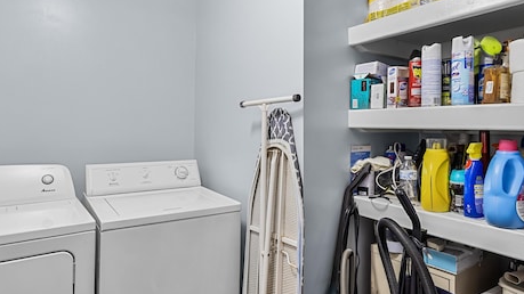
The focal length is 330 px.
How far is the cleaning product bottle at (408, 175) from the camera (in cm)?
142.9
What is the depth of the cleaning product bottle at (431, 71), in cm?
132.9
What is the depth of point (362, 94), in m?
1.588
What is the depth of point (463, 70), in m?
1.245
